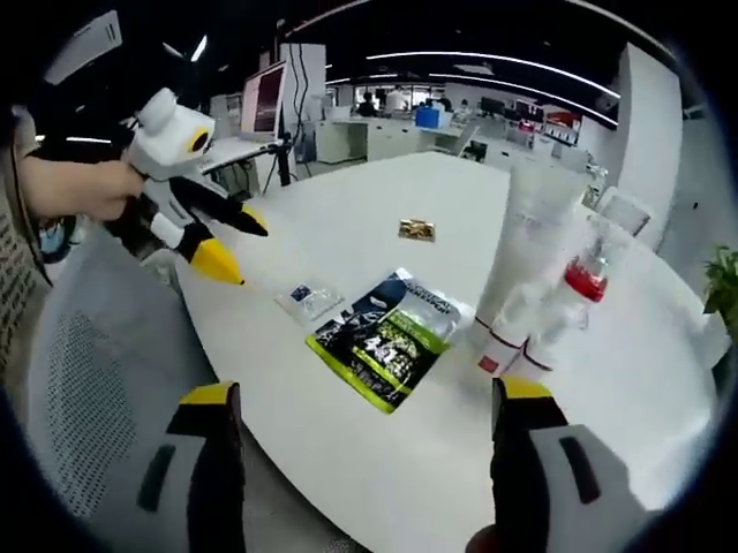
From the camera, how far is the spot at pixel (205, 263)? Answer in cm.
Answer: Close to 15.7 centimetres.
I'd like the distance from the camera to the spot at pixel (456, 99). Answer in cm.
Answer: The spot at pixel (456, 99) sits about 405.7 centimetres away.
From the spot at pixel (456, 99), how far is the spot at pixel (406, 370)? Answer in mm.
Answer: Looks like 5883 millimetres.
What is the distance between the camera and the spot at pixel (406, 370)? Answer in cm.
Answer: Roughly 21.3 centimetres from the viewpoint.
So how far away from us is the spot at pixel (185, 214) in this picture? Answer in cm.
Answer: Roughly 16.1 centimetres from the viewpoint.
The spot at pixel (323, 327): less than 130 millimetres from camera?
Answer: nope
